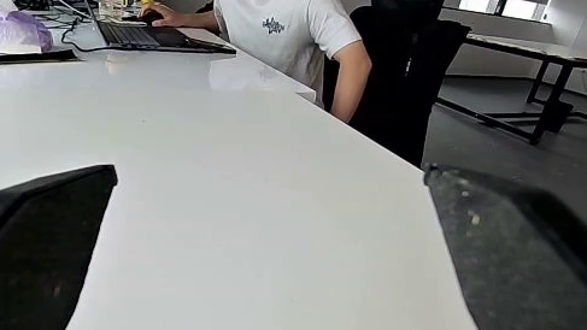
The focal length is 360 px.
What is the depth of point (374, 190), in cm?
36.9
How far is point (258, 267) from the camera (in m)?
0.249
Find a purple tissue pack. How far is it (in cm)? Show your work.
Pixel: (16, 31)
Edge pixels: (14, 11), (14, 53)
Apparent span = 53 − 11 = 42 px
Actual span ≈ 7.1 cm
Distance from the camera = focal length × actual span / apparent span = 360 × 7.1 / 42 = 60.9 cm
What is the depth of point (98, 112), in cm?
45.7
